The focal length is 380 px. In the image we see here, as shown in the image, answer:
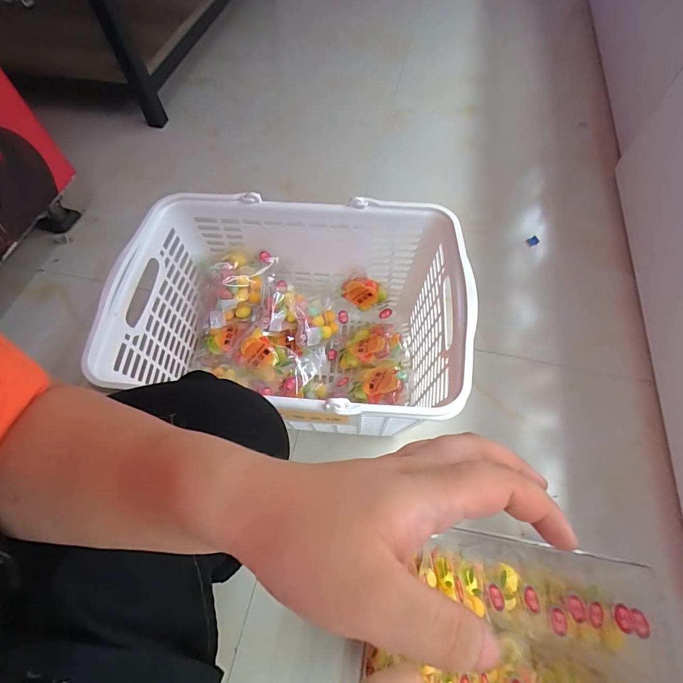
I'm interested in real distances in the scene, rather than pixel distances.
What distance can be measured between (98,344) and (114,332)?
0.02 metres

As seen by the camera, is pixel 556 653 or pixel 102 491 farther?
pixel 556 653

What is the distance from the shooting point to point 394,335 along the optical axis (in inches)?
25.02

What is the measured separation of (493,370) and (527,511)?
0.55m

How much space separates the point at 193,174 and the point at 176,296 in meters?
0.68

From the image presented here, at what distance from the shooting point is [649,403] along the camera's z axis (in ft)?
2.04

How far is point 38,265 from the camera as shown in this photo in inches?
32.01

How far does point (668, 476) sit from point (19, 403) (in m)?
0.78

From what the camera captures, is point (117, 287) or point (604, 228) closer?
point (117, 287)

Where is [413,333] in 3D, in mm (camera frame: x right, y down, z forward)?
(121, -13, 637)

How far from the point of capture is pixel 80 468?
0.618 feet

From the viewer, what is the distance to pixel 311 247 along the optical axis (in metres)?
0.60

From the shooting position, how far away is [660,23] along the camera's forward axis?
773mm

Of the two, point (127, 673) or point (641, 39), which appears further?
point (641, 39)

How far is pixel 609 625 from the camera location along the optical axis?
40.3cm

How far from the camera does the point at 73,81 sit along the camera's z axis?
0.99 metres

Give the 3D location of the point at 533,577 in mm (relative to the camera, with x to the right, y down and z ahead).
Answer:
(219, 270, 435)

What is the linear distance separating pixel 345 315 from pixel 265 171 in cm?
64.5

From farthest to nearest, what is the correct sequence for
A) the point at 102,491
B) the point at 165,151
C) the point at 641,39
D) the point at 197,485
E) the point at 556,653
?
the point at 165,151 > the point at 641,39 > the point at 556,653 > the point at 102,491 > the point at 197,485

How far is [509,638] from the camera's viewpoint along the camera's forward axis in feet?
1.34

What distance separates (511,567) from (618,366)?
1.354 feet

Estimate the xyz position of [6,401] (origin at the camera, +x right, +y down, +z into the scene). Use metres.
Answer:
(-0.185, 0.033, 0.210)

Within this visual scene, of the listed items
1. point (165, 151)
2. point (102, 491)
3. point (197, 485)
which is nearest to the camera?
point (197, 485)
